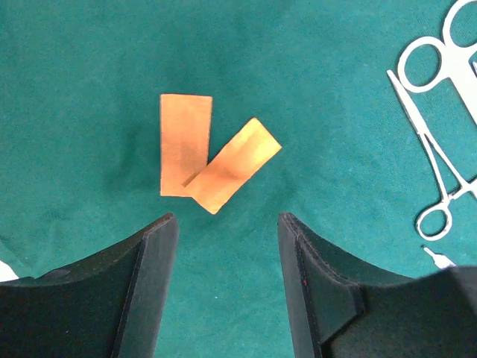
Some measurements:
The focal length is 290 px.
Gripper needs to go left or right to reach the yellow strip located at x=252, y=147? Tell me briefly.
Easy: right.

How far apart sideways are the gripper tips and the green cloth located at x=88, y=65, and in what direction? Give it in millimeters. Tell me briefly.
Just about 63 mm to the left.

how far ahead of the gripper tips is the green cloth along its axis
Give it in millimeters. Tell me briefly.
The green cloth: 47 mm.

